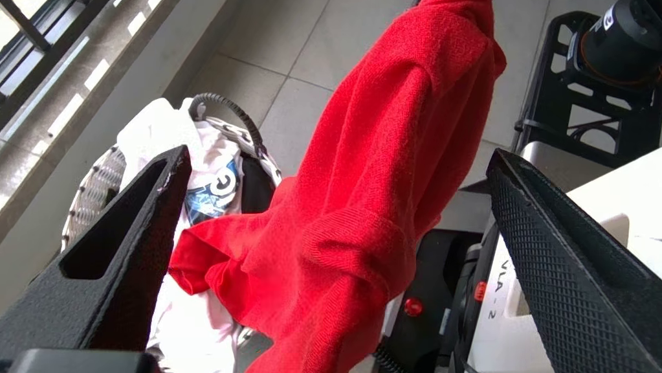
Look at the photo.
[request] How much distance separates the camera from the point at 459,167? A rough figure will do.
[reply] Roughly 5in.
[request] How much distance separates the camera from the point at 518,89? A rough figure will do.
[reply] Roughly 45in.
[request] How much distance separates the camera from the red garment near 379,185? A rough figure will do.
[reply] Roughly 4in.
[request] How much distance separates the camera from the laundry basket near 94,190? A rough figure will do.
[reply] Roughly 26in.
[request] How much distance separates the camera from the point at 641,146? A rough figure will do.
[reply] Roughly 20in.
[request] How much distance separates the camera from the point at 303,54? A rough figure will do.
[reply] Roughly 46in.
